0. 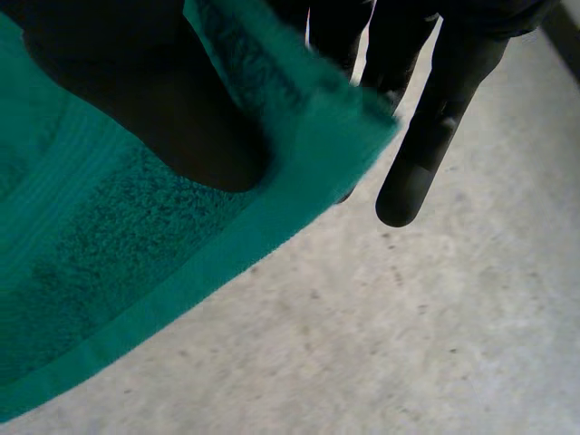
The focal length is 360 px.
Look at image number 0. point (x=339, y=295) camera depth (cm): 58.7
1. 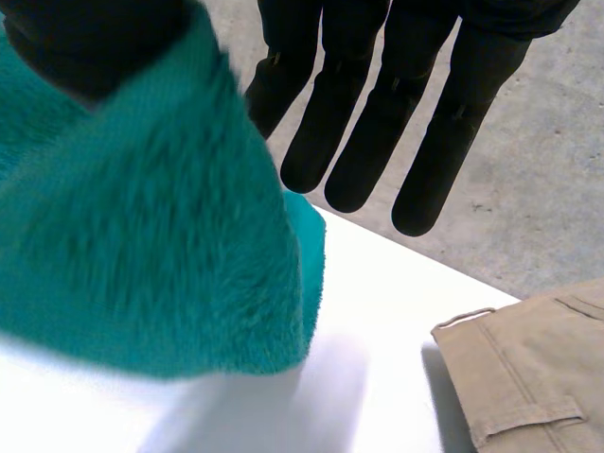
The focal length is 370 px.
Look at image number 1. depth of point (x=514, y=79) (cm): 52.0
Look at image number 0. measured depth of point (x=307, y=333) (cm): 55.3
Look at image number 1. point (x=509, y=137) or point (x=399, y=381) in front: point (x=399, y=381)
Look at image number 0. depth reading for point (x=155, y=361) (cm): 46.9
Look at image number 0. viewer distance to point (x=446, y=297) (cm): 65.6
